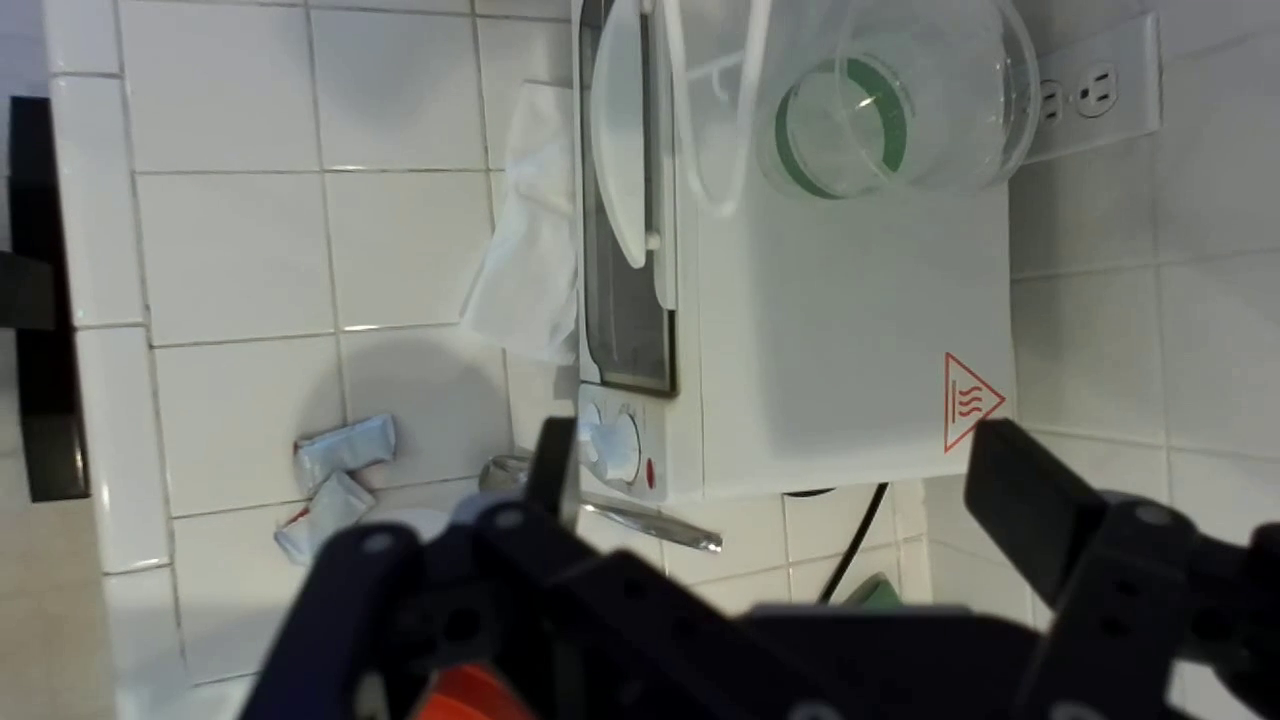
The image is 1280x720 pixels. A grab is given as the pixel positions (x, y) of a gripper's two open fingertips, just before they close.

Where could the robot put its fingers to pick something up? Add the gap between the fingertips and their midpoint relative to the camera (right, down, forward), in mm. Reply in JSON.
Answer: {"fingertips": [[844, 43], [864, 217]], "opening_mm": 88, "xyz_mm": [108, -117, 375]}

